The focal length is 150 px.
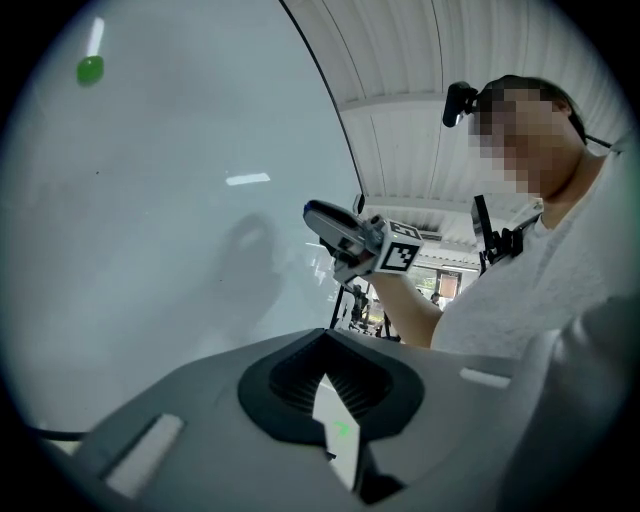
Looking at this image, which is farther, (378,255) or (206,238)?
(378,255)

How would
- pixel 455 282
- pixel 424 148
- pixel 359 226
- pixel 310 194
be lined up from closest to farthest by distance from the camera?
1. pixel 359 226
2. pixel 310 194
3. pixel 424 148
4. pixel 455 282

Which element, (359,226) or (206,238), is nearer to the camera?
(206,238)

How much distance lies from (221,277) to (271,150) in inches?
8.92

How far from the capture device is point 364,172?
2.081 metres

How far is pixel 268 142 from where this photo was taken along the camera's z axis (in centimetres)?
21.7

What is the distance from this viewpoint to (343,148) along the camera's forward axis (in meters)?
0.518

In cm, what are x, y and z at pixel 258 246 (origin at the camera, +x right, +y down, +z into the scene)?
(-10.8, -1.5, 24.8)

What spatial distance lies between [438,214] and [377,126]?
6.413ft

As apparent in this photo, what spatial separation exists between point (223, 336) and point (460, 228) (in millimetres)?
3753

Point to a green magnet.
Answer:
(89, 70)

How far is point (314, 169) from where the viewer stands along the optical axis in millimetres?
364

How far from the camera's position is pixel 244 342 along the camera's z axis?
24.1cm

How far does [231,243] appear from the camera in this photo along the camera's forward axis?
0.657 ft

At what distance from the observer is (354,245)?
0.219 m

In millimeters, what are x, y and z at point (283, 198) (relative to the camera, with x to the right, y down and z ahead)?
(-75, -113, 284)

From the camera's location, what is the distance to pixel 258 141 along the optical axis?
0.199 meters
